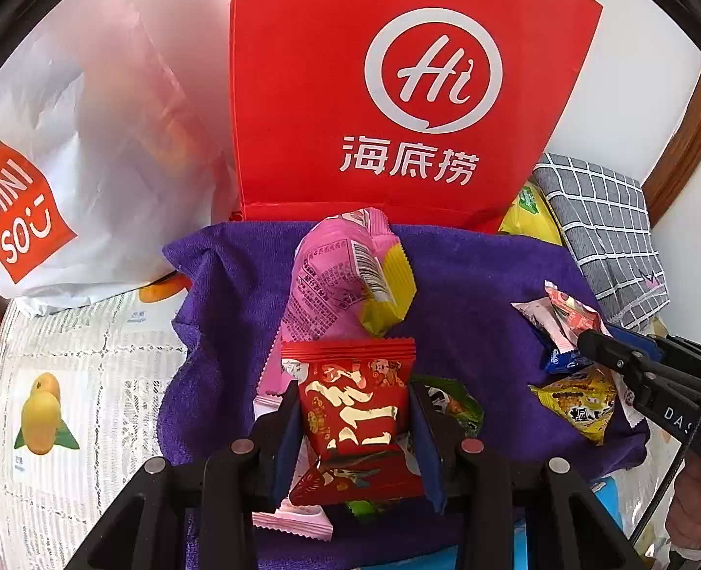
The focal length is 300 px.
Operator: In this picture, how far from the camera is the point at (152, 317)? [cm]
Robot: It's about 18.0 cm away.
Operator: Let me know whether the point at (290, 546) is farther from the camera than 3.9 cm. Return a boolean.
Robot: true
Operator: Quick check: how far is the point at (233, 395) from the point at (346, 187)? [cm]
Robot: Somewhere around 14.8 cm.
